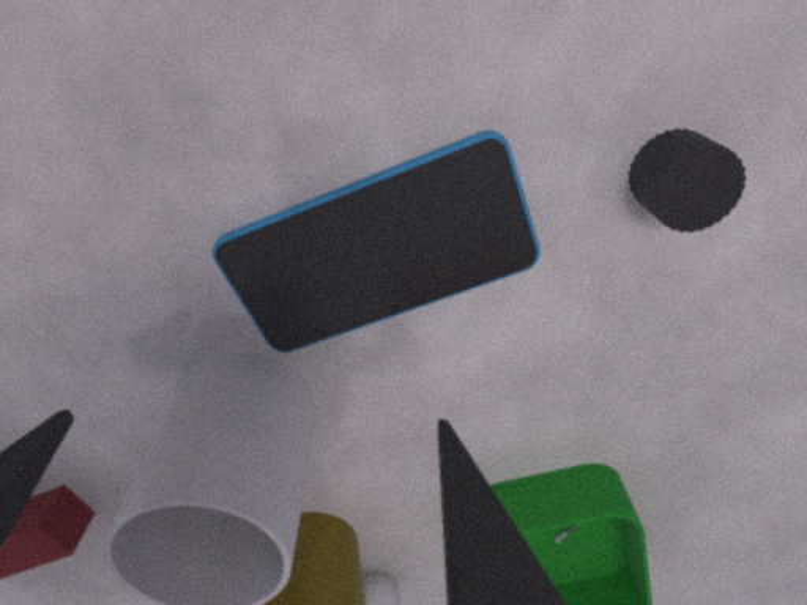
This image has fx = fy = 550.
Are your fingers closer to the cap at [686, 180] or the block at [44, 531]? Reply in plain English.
The cap — that one's closer.
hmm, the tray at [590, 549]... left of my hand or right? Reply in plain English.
From what I can see, right.
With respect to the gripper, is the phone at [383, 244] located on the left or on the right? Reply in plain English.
Easy: right.
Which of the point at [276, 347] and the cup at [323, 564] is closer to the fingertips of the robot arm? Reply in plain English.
The point at [276, 347] is nearer.
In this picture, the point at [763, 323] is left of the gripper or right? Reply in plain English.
For the point at [763, 323], it's right.
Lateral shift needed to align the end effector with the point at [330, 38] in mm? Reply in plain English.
From here, 7 mm to the right.
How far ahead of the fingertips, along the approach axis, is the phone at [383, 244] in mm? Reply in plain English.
That'd be 137 mm.
